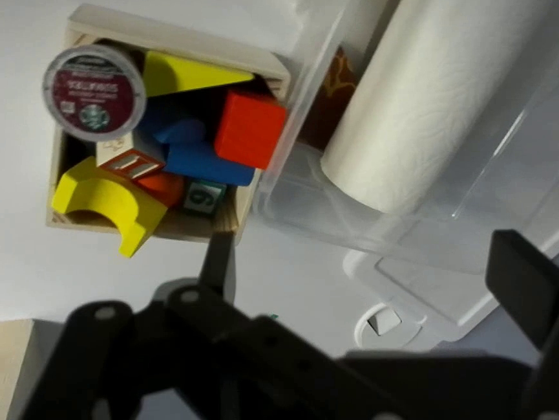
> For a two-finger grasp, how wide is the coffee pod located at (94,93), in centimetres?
5.0 cm
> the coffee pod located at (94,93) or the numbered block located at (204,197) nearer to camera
The coffee pod
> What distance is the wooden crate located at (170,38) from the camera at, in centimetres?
28.3 cm
